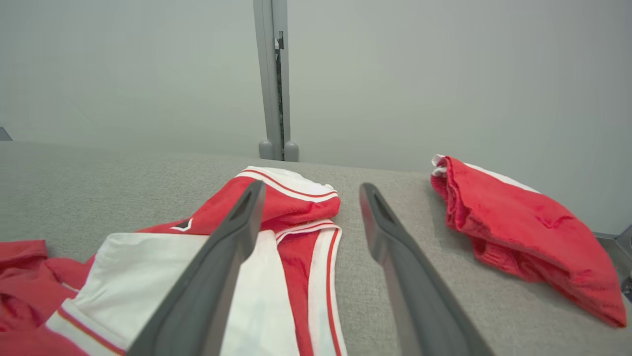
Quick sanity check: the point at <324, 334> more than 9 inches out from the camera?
no

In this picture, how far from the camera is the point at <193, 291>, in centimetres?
6.1

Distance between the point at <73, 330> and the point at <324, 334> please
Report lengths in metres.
0.148

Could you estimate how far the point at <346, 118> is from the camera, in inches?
22.7

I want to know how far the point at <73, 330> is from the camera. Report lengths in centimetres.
12.5

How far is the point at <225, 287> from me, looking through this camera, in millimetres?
66

